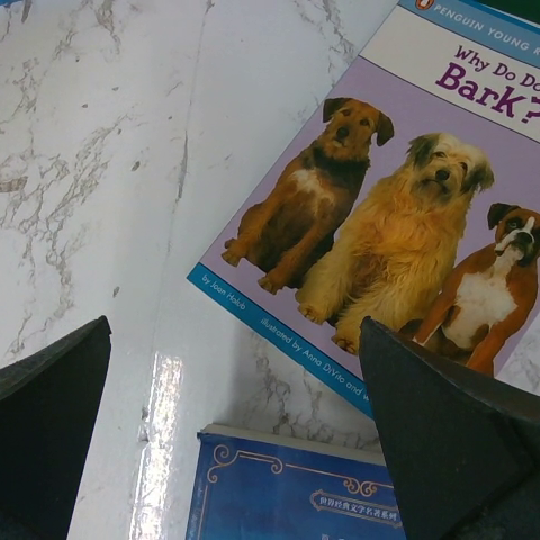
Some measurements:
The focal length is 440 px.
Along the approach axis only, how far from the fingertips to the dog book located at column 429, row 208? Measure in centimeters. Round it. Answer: 9 centimeters
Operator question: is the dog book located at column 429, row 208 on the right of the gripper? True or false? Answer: true
